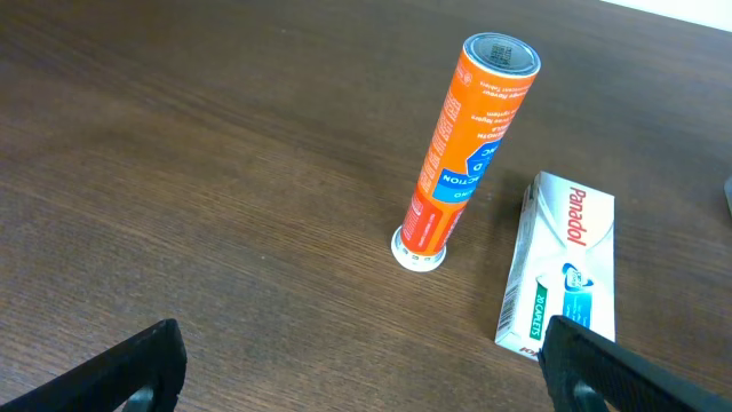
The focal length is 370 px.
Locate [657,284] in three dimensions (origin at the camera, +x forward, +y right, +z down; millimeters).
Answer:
(242, 191, 51)

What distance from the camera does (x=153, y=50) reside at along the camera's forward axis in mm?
334

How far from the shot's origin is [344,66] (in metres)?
0.349

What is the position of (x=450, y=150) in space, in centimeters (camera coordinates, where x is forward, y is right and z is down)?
(15.6, 3.5, -2.4)

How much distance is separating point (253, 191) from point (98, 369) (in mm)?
192

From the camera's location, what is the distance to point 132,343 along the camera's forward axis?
0.077 meters

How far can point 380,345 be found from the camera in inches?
7.96

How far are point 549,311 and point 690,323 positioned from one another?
0.111m

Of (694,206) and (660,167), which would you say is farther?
(660,167)

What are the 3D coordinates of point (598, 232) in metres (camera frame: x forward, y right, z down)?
(0.226, 0.142, 0.016)

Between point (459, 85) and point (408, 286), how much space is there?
128 millimetres

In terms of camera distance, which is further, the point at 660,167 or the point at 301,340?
the point at 660,167

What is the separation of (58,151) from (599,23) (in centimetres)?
57.4

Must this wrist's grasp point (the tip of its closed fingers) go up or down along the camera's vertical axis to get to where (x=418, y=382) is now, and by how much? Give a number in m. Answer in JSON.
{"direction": "down", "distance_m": 0.058}

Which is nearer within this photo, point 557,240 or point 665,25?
point 557,240

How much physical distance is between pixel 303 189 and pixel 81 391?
0.202 m

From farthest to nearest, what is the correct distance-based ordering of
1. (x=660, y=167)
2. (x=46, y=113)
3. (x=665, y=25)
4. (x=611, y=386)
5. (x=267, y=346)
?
(x=665, y=25)
(x=660, y=167)
(x=46, y=113)
(x=267, y=346)
(x=611, y=386)

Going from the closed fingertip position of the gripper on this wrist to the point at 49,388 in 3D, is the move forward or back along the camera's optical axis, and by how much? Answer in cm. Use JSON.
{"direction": "back", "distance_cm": 3.4}

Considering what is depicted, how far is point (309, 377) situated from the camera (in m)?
0.189

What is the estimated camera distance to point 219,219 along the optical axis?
0.781 feet

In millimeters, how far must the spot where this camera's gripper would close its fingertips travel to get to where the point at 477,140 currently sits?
90

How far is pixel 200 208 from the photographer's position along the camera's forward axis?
24.1 centimetres

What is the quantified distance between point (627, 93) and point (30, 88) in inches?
21.10

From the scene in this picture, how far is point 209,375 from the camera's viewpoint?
0.606 feet

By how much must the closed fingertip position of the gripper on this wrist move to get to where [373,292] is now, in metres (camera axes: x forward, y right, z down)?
(0.124, 0.005, 0.017)

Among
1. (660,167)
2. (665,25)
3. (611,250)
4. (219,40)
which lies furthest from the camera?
(665,25)

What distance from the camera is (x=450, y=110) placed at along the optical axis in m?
0.145
